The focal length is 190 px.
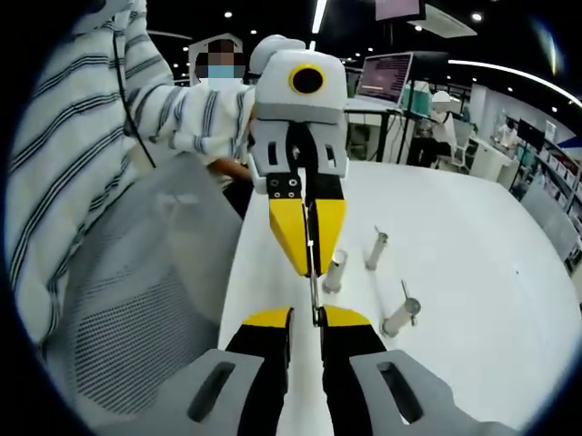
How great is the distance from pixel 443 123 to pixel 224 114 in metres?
2.337

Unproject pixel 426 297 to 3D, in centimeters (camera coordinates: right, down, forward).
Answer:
(17.8, 10.7, 21.6)

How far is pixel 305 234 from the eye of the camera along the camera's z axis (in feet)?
0.383

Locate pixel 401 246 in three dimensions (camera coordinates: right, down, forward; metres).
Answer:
(0.171, 0.041, 0.293)

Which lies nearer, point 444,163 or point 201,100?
point 201,100

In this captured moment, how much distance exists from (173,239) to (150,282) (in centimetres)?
6.7

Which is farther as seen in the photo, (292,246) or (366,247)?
(366,247)

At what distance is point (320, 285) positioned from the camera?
24.3 centimetres

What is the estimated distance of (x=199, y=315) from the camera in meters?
0.209

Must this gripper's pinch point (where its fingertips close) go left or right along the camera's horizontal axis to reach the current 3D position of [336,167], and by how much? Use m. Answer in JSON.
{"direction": "right", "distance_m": 0.023}

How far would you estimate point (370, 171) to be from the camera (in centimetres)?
51.4

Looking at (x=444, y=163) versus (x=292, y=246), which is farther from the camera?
(x=444, y=163)

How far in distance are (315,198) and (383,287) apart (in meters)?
0.183

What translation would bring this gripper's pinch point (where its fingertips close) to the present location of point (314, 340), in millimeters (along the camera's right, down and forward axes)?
(12, 70, 60)

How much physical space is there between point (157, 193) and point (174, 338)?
0.183m

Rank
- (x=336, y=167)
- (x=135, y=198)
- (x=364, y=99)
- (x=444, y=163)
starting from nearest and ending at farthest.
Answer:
(x=336, y=167), (x=135, y=198), (x=364, y=99), (x=444, y=163)

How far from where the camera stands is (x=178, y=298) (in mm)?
191

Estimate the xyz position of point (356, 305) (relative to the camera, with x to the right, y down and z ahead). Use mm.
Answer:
(70, 104, 218)

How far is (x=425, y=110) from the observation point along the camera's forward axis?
1.290 metres

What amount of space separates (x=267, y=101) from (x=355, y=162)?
480 mm

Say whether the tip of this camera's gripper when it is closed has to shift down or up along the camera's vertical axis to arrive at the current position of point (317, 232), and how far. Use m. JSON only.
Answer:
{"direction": "up", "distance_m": 0.055}

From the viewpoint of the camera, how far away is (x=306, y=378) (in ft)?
0.494

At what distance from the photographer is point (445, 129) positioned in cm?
151.5

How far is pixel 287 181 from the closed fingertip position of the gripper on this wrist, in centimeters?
9.0

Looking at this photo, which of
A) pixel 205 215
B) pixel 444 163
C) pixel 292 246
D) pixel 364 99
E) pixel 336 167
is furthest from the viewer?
pixel 444 163

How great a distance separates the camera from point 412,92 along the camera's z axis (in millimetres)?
1271

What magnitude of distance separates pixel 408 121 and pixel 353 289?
1.989 meters
